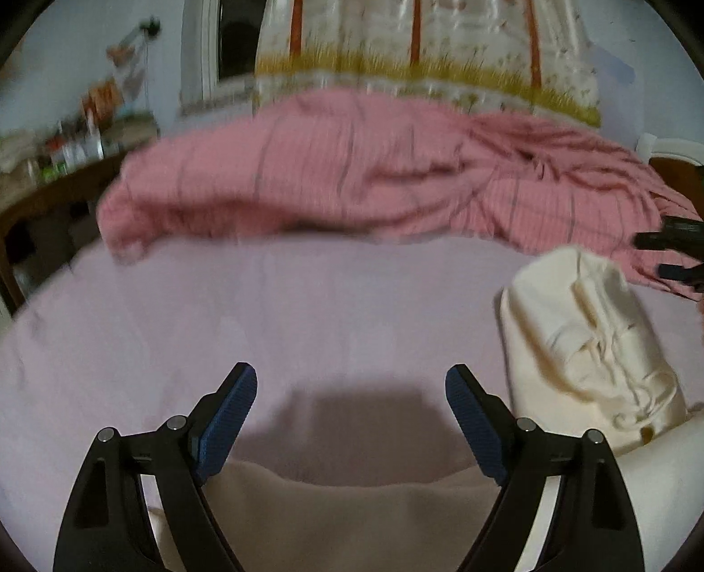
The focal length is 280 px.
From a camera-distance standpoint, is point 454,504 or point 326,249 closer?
point 454,504

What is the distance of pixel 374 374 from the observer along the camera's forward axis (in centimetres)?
19.5

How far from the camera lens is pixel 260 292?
0.928 feet

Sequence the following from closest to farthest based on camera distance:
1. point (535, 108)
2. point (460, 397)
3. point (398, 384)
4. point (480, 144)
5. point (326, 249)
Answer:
point (460, 397), point (398, 384), point (326, 249), point (480, 144), point (535, 108)

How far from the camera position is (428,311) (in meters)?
0.253

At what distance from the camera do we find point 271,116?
0.350m

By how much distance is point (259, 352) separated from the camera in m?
0.214

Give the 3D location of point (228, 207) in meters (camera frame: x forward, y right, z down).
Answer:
(0.352, -0.173, -0.112)

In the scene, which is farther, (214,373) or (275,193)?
(275,193)

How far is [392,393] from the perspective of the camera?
0.181 m

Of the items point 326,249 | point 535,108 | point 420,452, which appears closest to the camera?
point 420,452

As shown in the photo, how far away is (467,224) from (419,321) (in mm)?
250

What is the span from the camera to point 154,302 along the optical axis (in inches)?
10.46

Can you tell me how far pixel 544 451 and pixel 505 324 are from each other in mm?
202

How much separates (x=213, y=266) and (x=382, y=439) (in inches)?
11.69

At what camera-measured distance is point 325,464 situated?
0.454 ft

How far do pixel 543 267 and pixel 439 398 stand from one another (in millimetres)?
199

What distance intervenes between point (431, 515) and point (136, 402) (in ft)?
0.735

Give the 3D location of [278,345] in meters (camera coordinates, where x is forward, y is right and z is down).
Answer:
(0.219, -0.061, 0.049)

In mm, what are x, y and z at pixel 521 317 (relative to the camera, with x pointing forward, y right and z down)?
(216, 154, 28)

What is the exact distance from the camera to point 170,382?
0.179m

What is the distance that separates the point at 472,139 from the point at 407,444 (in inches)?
21.69
